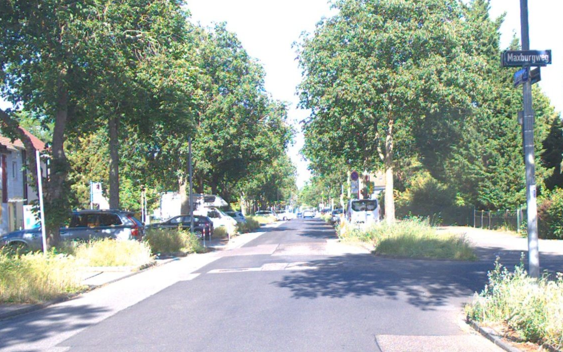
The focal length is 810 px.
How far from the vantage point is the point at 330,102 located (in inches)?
1294

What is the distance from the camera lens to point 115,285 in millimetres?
19245

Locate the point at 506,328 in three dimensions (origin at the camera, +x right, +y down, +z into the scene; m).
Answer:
(2.81, 1.81, 9.87)

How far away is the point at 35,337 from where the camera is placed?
10.6 meters

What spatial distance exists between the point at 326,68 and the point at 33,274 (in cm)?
2014

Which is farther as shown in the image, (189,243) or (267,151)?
(267,151)

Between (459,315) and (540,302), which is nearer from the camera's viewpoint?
(540,302)

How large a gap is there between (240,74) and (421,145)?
38.3ft

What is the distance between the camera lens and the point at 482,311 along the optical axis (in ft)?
35.6

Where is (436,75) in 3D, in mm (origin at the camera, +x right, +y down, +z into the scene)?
(6635, -4081, 34404)

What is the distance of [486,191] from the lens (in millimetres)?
42371

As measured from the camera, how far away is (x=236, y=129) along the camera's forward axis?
168ft

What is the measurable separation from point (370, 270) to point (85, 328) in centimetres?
963

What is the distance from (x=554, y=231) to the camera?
2984cm

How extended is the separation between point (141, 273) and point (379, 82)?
52.2ft

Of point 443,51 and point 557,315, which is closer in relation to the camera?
point 557,315

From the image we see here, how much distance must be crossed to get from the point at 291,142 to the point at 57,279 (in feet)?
119

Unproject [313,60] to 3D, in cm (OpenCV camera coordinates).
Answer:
(134, -464, 3411)

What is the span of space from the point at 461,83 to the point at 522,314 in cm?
2483

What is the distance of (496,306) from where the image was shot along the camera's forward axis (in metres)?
10.5

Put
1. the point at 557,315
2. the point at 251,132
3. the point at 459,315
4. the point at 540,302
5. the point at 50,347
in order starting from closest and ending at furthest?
the point at 557,315
the point at 540,302
the point at 50,347
the point at 459,315
the point at 251,132

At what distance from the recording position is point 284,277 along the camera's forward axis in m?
18.3

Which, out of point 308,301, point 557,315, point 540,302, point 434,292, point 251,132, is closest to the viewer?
point 557,315
